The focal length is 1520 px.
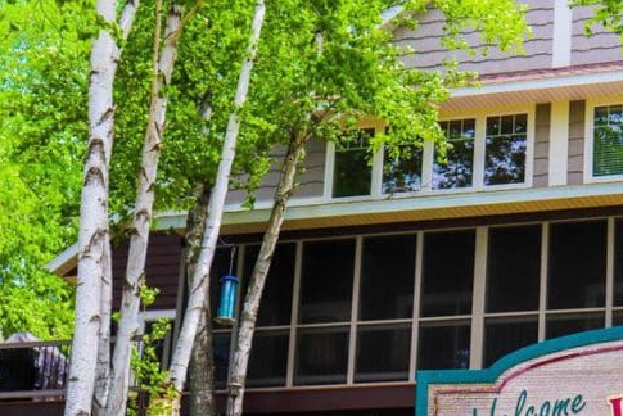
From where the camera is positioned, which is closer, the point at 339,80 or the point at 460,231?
the point at 339,80

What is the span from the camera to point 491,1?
72.9ft

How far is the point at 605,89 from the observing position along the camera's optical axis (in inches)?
882

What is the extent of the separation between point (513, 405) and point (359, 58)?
440 inches

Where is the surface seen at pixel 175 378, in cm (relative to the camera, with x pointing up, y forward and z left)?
(-222, 2003, 177)

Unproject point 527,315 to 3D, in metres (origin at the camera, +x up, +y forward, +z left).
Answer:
(-1.55, 21.76, -3.11)

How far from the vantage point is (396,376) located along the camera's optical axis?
22.4 meters

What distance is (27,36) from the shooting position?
27688 mm

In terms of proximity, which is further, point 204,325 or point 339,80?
point 204,325

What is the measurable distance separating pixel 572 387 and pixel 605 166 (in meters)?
15.7

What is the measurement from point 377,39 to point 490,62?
3.30m

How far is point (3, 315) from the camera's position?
26663 millimetres

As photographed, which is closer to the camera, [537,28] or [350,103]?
[350,103]

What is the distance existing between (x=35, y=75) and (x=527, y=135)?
990 centimetres

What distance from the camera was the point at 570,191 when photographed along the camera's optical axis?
2133cm

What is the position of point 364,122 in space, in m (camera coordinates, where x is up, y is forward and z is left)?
(1.36, 24.16, -0.84)

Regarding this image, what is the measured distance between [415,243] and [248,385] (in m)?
3.38

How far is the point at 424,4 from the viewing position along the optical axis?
78.2ft

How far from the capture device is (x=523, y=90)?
2279 centimetres

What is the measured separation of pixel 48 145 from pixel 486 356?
7954 millimetres

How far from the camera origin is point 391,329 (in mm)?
22721
